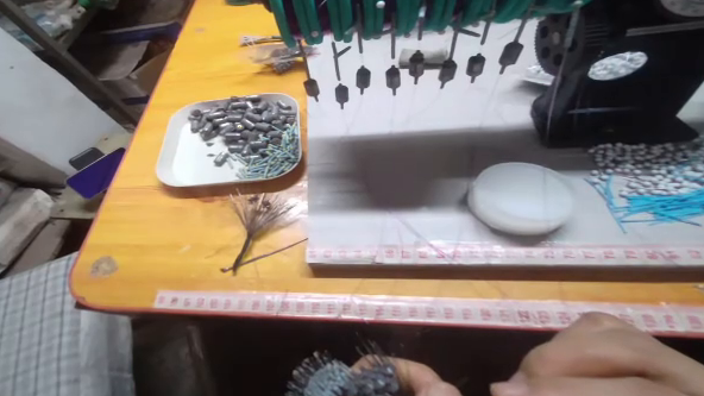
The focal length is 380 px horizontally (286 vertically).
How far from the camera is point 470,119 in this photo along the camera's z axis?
0.332 meters

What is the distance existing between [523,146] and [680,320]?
151 millimetres

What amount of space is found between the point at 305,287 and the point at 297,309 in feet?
0.060

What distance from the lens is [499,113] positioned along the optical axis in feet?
1.098

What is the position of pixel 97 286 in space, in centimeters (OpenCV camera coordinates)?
(-19.9, 9.3, 28.4)

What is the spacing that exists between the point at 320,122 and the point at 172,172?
151 millimetres

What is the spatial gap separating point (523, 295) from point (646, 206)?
108 mm

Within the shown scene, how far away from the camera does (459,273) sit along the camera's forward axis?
0.891 feet

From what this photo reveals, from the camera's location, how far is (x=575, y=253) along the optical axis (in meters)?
0.275

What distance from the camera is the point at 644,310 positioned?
0.278m

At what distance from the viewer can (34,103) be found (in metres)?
0.720

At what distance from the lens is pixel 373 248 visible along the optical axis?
276 millimetres

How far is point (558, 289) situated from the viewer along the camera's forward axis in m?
0.276

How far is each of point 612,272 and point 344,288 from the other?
154mm

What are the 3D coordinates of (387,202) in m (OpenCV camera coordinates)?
(0.023, 0.002, 0.294)

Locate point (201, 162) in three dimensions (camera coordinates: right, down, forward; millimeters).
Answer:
(-143, -44, 339)

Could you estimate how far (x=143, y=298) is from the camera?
278mm
